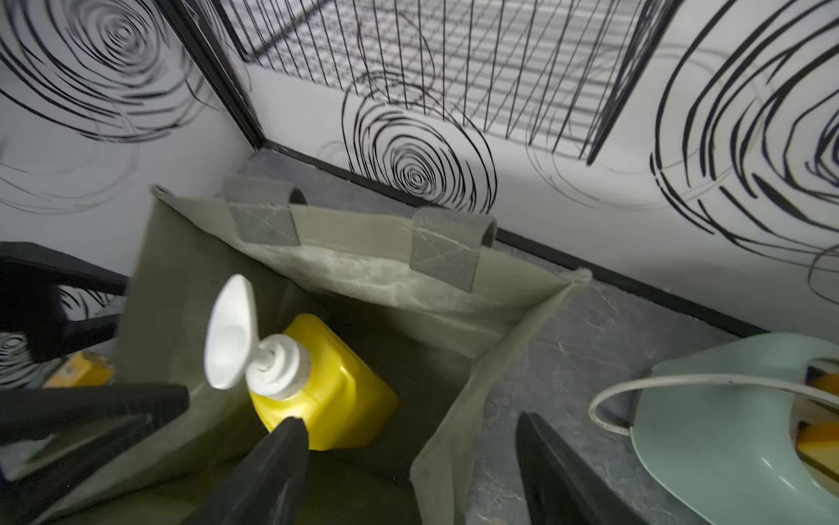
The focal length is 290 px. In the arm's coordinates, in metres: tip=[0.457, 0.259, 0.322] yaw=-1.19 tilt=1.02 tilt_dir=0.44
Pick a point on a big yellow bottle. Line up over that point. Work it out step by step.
Big yellow bottle: pixel (310, 379)
Spot straight below the gripper: (437, 449)
Gap right in the picture ≈ -0.080 m
Gap up in the picture ≈ 0.034 m
Picture right, in the arm's axes = (cos(yaw), sin(yaw)) = (cos(-1.19), sin(-1.19)) = (0.372, -0.928)
Picture up, in the arm's axes = (-sin(yaw), cos(yaw)) = (0.928, 0.372)
Move = gap right × picture right + gap up × picture up = -0.080 × (0.372, -0.928) + 0.034 × (0.928, 0.372) = (0.002, 0.087) m
New position = tip + move = (0.457, 0.259) + (0.002, 0.087) = (0.459, 0.346) m
Length of the move = √(0.002² + 0.087²) = 0.087 m
Lined up already (within 0.02 m)? 0.087 ≥ 0.02, so no
